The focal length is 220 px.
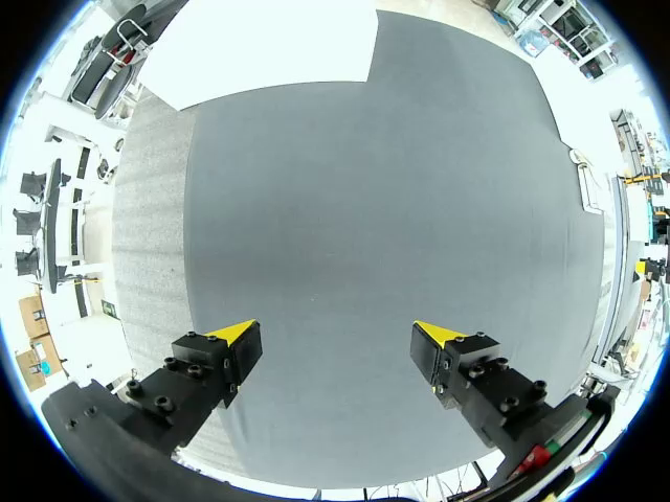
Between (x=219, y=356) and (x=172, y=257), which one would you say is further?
(x=172, y=257)

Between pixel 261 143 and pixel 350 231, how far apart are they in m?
0.197

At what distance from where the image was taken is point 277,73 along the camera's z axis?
256 mm

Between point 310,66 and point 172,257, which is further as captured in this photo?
point 172,257

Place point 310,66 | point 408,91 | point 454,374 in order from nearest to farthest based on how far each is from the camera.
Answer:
point 454,374, point 310,66, point 408,91

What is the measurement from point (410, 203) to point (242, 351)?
0.295 meters

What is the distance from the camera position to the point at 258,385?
1.062 feet

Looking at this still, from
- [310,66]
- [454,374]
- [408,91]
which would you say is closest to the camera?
[454,374]

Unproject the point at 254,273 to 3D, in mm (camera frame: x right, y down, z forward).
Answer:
(-119, 36, 316)

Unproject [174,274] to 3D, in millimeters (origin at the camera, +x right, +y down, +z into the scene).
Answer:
(-291, 45, 324)

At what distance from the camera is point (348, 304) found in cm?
31.6

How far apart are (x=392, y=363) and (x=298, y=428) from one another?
0.233 meters

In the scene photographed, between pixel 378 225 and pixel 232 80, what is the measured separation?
1.079 ft

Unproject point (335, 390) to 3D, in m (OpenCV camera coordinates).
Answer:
(0.002, 0.240, 0.323)

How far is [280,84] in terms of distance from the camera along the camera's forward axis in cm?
29.0

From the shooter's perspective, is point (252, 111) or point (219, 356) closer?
point (219, 356)

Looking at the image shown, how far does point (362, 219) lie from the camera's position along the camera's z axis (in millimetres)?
311

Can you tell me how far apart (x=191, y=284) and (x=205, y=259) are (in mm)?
56

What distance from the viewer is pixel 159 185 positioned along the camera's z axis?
1.033ft

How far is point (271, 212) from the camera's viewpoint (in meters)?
0.312

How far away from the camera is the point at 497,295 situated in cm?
31.3

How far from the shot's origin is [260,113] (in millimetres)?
304

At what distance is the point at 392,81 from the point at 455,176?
0.671ft
